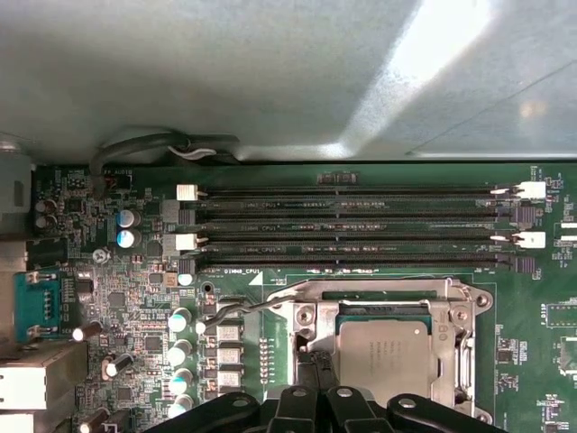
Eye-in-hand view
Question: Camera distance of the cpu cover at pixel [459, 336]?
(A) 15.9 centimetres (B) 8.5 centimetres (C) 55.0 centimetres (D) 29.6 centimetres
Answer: (A)

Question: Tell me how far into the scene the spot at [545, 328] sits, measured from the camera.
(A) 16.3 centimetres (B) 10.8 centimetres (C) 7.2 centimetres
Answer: (A)

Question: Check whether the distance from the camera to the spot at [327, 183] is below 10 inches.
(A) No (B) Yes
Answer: (B)

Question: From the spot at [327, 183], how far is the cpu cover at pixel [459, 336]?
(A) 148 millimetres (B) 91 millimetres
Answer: (B)

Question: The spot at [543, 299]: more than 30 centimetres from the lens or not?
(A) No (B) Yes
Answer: (A)

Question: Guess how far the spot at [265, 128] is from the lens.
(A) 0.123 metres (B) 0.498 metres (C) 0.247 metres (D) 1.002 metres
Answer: (A)

